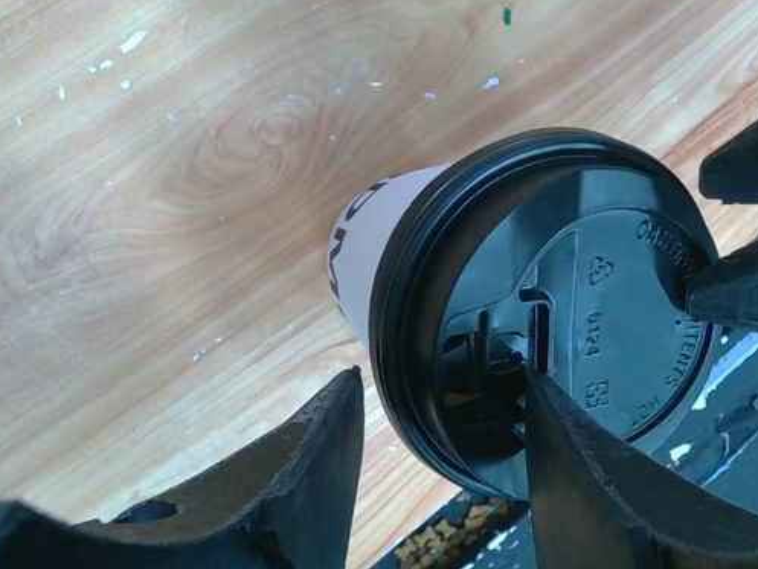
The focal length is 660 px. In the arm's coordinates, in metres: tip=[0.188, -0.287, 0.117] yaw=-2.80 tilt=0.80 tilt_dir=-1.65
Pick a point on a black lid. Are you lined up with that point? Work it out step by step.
Black lid: at (548, 249)
Going straight down, the gripper lands at: (443, 385)
Error right in the image ≈ 0.018 m
Error up in the image ≈ 0.032 m
Image right, in the arm's axes = (cos(yaw), sin(yaw)) = (cos(-2.80), sin(-2.80)) = (-0.942, -0.335)
Image up, in the arm's axes = (-sin(yaw), cos(yaw)) = (0.335, -0.942)
Move = error right × image right + error up × image up = 0.018 × (-0.942, -0.335) + 0.032 × (0.335, -0.942) = (-0.006, -0.036) m
New position = tip + move = (0.188, -0.287) + (-0.006, -0.036) = (0.182, -0.323) m
Distance to move = √((-0.006)² + (-0.036)²) = 0.036 m
Lined up (within 0.02 m)? 0.036 ≥ 0.02, so no
